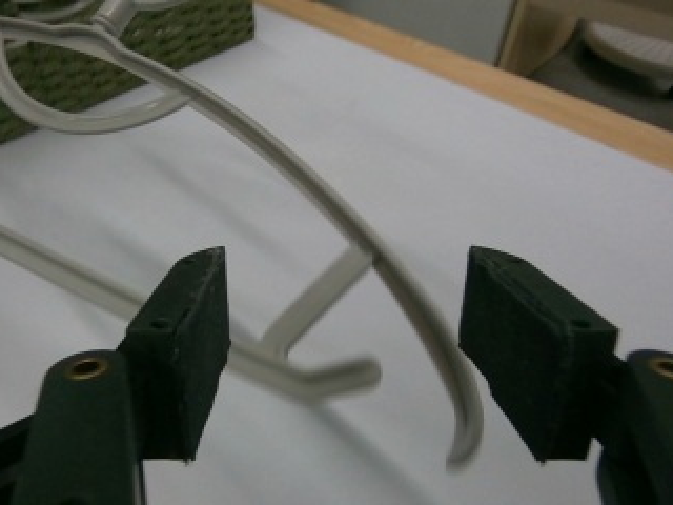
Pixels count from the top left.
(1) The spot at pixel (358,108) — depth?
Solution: 16.3 inches
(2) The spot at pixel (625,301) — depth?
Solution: 11.1 inches
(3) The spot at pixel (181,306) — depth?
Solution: 3.1 inches
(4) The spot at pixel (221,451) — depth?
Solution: 8.4 inches
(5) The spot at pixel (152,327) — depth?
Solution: 2.8 inches
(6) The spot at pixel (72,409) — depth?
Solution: 2.3 inches
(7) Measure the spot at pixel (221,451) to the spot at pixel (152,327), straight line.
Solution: 6.6 inches
